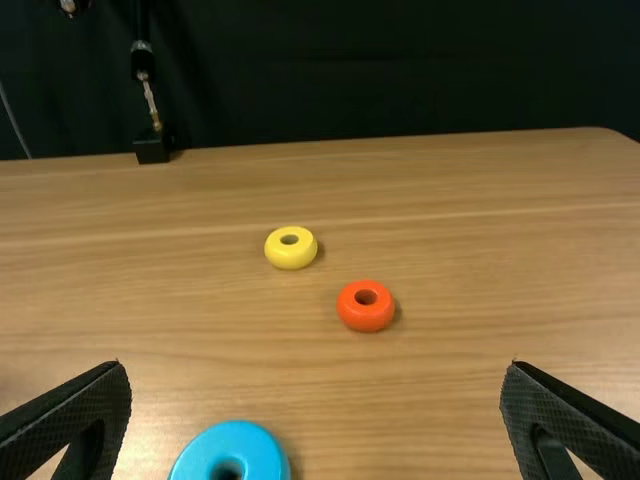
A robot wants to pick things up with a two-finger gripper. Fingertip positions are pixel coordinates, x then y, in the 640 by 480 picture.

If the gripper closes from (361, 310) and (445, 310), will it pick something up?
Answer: No

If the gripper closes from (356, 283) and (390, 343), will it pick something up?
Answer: Yes

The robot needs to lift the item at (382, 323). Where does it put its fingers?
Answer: [[323, 310], [408, 315]]

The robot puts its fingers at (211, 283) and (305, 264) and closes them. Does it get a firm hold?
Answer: No

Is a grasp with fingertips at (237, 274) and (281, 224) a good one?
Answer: No

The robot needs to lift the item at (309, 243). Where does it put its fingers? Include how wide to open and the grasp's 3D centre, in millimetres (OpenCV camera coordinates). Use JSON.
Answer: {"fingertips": [[254, 258], [327, 250]], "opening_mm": 69, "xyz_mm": [-21, 12, 365]}

